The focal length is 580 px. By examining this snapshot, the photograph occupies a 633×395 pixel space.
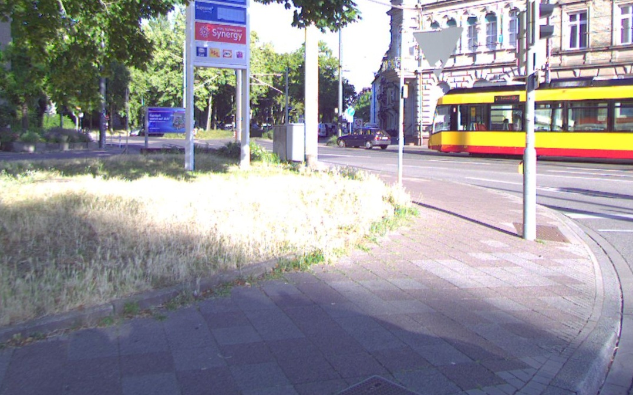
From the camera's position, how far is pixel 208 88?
71936 mm

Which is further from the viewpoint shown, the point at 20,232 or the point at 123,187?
the point at 123,187

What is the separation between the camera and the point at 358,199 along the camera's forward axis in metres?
9.32

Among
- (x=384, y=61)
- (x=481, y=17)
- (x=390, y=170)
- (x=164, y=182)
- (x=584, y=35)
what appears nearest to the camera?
(x=164, y=182)

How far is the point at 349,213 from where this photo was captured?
26.6ft

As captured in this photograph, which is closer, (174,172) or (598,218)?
(598,218)

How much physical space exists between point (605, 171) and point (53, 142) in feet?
74.6

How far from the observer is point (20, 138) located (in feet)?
82.6

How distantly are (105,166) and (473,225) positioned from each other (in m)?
9.50

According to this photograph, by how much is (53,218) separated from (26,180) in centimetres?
489

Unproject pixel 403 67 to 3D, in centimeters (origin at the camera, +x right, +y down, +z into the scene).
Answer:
(140, -203, 935)

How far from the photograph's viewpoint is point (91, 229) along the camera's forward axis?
6.30 m

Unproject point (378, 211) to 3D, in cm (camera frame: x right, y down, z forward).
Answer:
(86, 18, 833)

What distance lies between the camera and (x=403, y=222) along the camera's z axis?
26.9 feet

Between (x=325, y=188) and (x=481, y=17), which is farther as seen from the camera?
(x=481, y=17)

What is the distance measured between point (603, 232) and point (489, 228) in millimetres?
1742

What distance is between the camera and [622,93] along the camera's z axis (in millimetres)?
22801

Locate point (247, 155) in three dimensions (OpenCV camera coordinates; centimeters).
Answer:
(-186, -108, 1549)

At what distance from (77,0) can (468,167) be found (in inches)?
572

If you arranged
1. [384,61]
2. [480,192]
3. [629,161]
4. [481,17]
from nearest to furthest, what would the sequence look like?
[480,192]
[629,161]
[481,17]
[384,61]

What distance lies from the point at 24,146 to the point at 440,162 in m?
17.7

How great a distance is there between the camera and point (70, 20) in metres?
9.39

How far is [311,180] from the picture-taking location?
1134 cm
